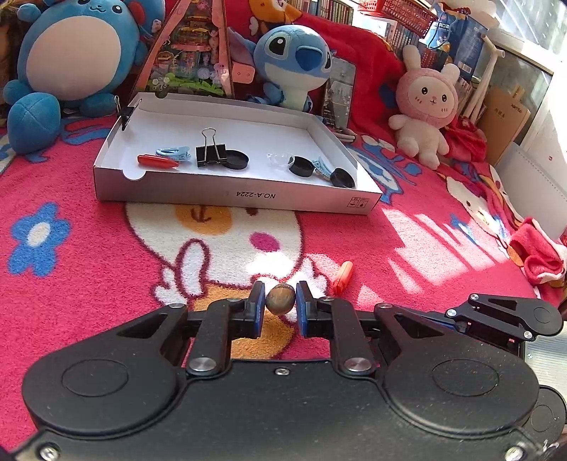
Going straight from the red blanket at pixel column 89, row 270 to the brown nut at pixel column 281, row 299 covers 14 cm.
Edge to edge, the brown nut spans 2 cm.
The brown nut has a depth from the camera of 14 cm.
